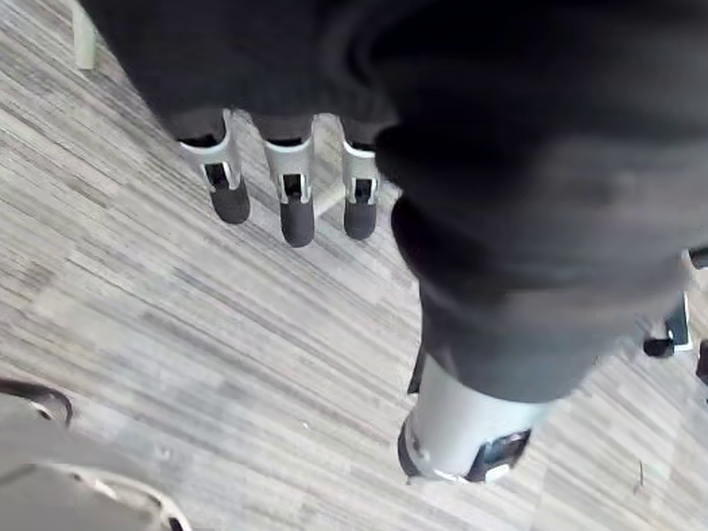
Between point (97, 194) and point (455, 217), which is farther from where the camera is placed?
point (97, 194)

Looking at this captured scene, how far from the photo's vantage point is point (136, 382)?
0.523 m

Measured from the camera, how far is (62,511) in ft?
0.729

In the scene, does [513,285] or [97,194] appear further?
[97,194]

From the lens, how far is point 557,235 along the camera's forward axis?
0.061 meters

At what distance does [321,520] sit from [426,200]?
0.702m

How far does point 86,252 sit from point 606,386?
113.6 cm

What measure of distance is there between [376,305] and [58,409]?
0.473m

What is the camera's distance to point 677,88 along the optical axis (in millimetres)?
50

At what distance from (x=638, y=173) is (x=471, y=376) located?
0.176ft

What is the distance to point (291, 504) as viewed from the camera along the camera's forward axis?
611 mm

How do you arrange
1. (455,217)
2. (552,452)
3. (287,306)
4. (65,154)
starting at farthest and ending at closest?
(552,452)
(287,306)
(65,154)
(455,217)

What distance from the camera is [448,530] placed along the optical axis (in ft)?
2.453

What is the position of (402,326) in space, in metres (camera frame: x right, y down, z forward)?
(0.088, 0.112, 0.737)

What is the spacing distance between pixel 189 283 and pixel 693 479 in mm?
1489

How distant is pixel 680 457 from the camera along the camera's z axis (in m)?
1.155

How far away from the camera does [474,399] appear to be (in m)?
0.099

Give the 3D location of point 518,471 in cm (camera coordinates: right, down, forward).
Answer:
(34.6, 43.3, 85.1)

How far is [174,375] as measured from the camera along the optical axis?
21.49 inches

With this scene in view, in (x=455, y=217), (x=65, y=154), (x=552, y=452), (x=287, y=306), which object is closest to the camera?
(x=455, y=217)

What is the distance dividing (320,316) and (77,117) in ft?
1.399

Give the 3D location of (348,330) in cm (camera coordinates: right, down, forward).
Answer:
(-0.9, 11.1, 68.2)

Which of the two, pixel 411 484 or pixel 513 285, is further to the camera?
pixel 411 484
